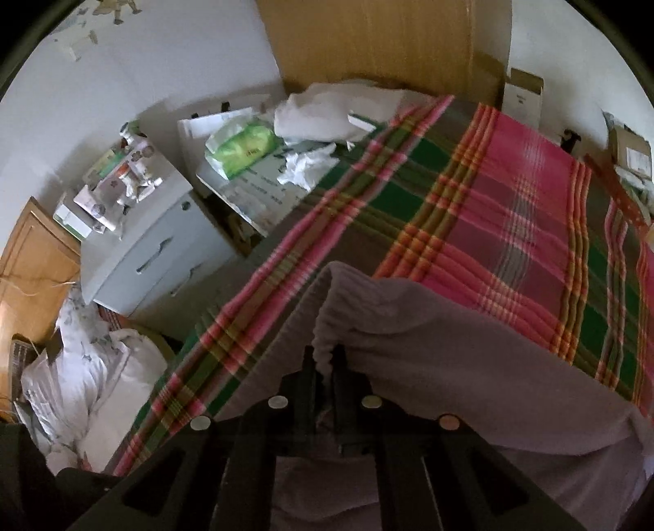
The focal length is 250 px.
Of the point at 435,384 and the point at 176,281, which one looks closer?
the point at 435,384

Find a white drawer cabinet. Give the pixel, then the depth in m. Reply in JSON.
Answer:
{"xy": [155, 253], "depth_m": 0.510}

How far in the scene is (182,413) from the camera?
0.473 feet

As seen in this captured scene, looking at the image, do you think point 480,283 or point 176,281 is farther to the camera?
point 176,281

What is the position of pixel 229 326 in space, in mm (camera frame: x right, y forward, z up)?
(-66, 165, -28)

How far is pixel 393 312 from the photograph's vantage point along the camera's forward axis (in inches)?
5.16

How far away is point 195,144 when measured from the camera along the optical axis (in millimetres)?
639

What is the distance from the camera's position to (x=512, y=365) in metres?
0.107

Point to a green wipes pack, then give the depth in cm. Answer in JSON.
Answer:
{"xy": [245, 149], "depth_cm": 41.8}

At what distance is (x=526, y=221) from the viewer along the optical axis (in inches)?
6.21

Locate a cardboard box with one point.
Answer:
(523, 103)

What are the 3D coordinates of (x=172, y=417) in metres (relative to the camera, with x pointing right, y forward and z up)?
(-0.113, 0.143, -0.098)

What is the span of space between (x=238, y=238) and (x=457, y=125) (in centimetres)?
76.1

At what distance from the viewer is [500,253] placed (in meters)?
0.152

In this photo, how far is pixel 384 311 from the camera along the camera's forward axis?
0.131 metres

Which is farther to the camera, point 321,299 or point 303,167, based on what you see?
point 303,167

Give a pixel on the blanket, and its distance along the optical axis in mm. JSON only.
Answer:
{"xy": [511, 213], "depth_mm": 163}

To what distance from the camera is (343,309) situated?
135 millimetres

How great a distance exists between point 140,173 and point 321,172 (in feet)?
1.746

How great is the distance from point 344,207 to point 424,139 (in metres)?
0.123

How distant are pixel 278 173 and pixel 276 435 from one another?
1.439 ft
